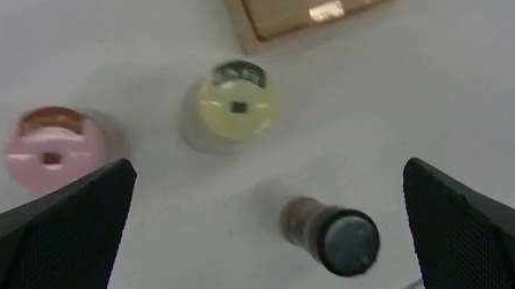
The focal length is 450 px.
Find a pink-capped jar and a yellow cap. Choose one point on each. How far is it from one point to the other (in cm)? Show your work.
Pink-capped jar: pixel (55, 146), depth ≈ 23.3 cm
Yellow cap: pixel (237, 97), depth ≈ 25.7 cm
Offset in the image plane ≈ 9.6 cm
Depth offset = 25.7 − 23.3 = 2.4 cm
Distance = √(offset in the image plane² + depth offset²) = √(9.6² + 2.4²) = 9.9 cm
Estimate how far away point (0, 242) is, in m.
0.084
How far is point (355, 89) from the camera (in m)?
0.392
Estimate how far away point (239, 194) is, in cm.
35.8
